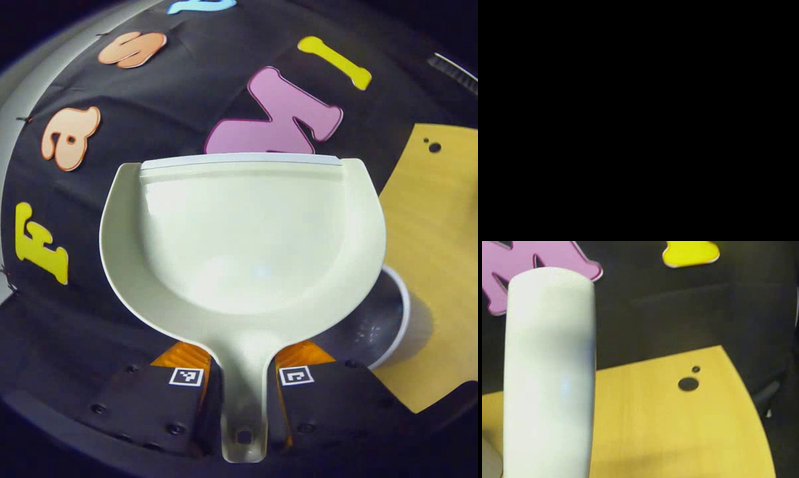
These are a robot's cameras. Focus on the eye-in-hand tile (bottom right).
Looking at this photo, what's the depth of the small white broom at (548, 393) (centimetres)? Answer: about 8.0 cm
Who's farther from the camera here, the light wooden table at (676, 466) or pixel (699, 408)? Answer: pixel (699, 408)
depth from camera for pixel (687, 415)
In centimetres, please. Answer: about 55.2 cm
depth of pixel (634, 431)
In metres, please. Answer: about 0.525 m
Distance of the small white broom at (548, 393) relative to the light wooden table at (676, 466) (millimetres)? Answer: about 429 mm
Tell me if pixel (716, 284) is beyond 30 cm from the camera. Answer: yes
